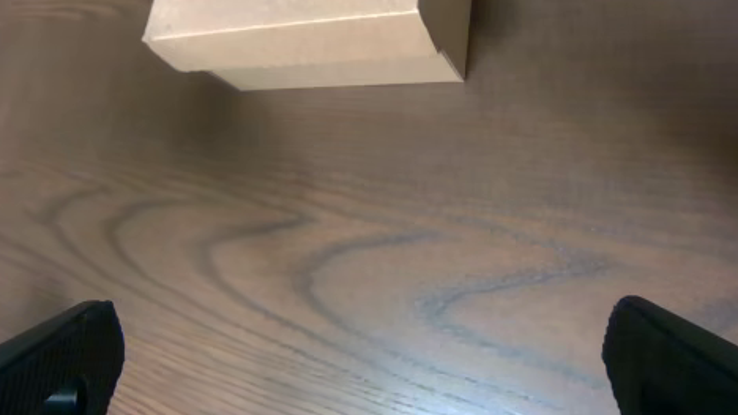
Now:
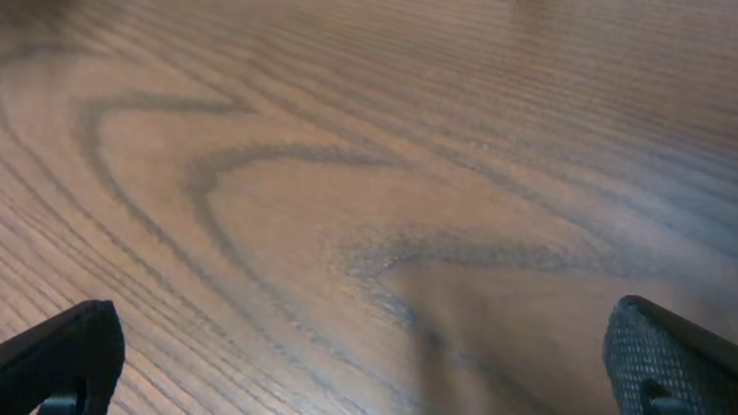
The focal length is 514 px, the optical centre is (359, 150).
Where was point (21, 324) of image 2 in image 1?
[229, 407]
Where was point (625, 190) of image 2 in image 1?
[572, 215]
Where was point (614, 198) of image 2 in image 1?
[566, 222]
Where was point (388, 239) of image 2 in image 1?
[437, 288]
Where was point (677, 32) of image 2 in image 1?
[579, 84]
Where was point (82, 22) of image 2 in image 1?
[157, 178]
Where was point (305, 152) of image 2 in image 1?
[362, 241]
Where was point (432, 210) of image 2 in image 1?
[458, 261]
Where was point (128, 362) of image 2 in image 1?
[308, 410]
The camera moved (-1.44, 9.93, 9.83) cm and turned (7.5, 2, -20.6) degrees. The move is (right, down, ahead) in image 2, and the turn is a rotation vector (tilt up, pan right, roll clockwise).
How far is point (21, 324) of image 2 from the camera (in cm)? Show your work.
Match in image 1: (229, 407)
Lens distortion: small
With the camera's turn undone = (229, 407) rotated by (-7.5, -2, 20.6) degrees = (98, 427)
Disparity in y = 427 - 324 = 103 px
Pixels from centre = 427 - 150 = 277 px
Depth = (focal length * move down - pixels from centre * move ahead) / disparity = (514 * 9.93 - 277 * 9.83) / 103 = (5104.02 - 2722.91) / 103 = 2381.11 / 103 = 23.1 cm
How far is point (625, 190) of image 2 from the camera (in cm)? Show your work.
Match in image 1: (572, 215)
Lens distortion: small
With the camera's turn undone = (572, 215) rotated by (-7.5, -2, 20.6) degrees = (509, 352)
Disparity in y = 352 - 190 = 162 px
Pixels from centre = 352 - 150 = 202 px
Depth = (focal length * move down - pixels from centre * move ahead) / disparity = (514 * 9.93 - 202 * 9.83) / 162 = (5104.02 - 1985.66) / 162 = 3118.36 / 162 = 19.2 cm
